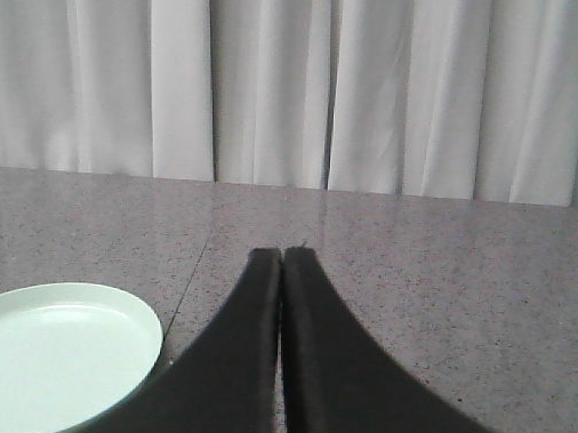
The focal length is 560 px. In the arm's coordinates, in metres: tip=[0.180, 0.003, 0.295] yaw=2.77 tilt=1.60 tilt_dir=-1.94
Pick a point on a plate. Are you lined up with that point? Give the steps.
Plate: at (33, 361)
Spot straight below the gripper: below the image
Offset right in the image ≈ -0.178 m
Offset up in the image ≈ 0.250 m
Image right, in the arm's axes = (cos(yaw), sin(yaw)) = (cos(2.77), sin(2.77)) = (-0.932, 0.363)
Image up, in the arm's axes = (-sin(yaw), cos(yaw)) = (-0.363, -0.932)
Move = offset right × image right + offset up × image up = -0.178 × (-0.932, 0.363) + 0.250 × (-0.363, -0.932) = (0.075, -0.298) m
New position = tip + move = (0.180, 0.003) + (0.075, -0.298) = (0.255, -0.295) m
Length of the move = √(0.075² + (-0.298)²) = 0.307 m
Lined up (within 0.02 m)? 0.307 ≥ 0.02, so no
